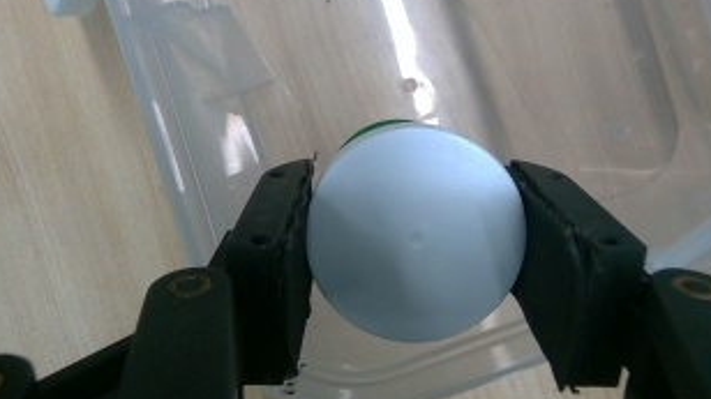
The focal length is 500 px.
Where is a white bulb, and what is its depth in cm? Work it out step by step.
Location: (416, 234)
Edges: (308, 232), (525, 232)
Span in the image = 525 − 308 = 217 px
Actual span ≈ 3.8 cm
Depth = focal length × actual span ÷ span in the image = 500 × 3.8 ÷ 217 = 8.8 cm
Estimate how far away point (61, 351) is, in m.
0.205
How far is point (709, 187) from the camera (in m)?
0.218
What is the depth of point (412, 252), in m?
0.085
